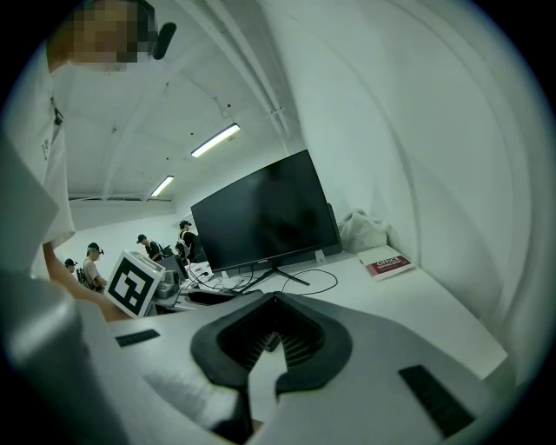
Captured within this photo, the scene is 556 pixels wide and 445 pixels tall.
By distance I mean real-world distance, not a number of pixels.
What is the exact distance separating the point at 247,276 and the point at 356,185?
83.0cm

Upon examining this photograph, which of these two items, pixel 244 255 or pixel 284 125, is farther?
pixel 284 125

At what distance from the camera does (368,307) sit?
0.24 meters

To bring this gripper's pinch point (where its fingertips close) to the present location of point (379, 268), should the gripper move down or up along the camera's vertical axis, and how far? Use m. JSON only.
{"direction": "down", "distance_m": 0.087}

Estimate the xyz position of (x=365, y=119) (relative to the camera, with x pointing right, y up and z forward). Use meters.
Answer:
(0.319, 0.381, 0.350)

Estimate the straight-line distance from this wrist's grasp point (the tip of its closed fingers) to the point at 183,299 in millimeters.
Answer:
154

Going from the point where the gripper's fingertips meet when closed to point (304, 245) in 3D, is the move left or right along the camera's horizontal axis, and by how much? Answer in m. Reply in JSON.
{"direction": "right", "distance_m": 0.104}

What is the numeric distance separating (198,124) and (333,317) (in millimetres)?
3256

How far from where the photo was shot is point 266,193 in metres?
0.48

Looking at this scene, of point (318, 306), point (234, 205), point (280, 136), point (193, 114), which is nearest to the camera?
point (318, 306)

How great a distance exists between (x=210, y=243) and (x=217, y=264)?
10.5 cm

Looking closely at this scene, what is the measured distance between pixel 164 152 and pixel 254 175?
3.48 metres

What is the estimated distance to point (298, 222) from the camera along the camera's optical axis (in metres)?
0.46

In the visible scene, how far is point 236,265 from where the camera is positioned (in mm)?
548

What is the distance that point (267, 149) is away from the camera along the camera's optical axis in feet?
9.60

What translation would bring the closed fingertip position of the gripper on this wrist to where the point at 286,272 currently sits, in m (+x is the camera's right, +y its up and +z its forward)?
(0.046, -0.166, 0.464)

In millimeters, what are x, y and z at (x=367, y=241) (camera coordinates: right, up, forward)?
(374, -72, 480)

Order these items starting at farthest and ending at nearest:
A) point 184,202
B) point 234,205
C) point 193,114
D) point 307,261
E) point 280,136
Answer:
point 184,202 → point 280,136 → point 193,114 → point 307,261 → point 234,205

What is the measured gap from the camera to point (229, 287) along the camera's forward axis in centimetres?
60.0

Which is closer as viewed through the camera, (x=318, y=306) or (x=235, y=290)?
(x=318, y=306)

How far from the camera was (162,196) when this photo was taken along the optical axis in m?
3.81

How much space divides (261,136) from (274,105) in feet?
3.99

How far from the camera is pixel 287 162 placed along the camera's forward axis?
445 millimetres

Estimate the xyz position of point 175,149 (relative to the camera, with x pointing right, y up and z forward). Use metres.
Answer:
(-2.408, 1.739, 2.375)

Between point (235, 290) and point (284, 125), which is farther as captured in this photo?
point (284, 125)

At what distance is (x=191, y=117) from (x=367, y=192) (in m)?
3.02

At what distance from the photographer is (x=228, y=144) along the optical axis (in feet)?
9.44
